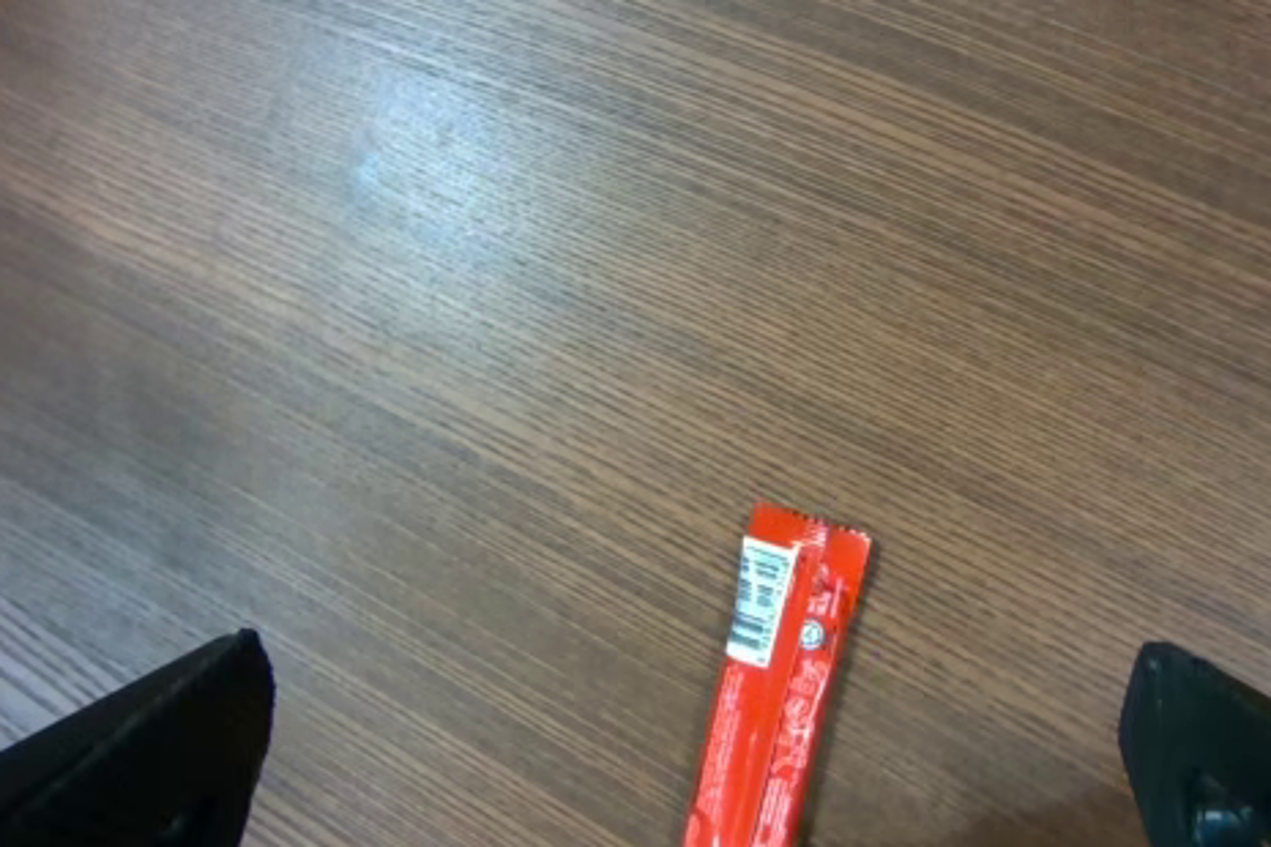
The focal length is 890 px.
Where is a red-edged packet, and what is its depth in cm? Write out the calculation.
Position in the image: (804, 556)
Edge pixels: (721, 676), (825, 702)
Span in pixels = sqrt((825 - 721)**2 + (702 - 676)**2) = 107 px
Physical span ~ 2.9 cm
Depth = focal length * physical span / span in pixels = 890 * 2.9 / 107 = 24.1 cm
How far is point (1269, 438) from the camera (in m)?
0.234
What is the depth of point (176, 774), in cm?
7.9
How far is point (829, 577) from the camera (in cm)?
24.4
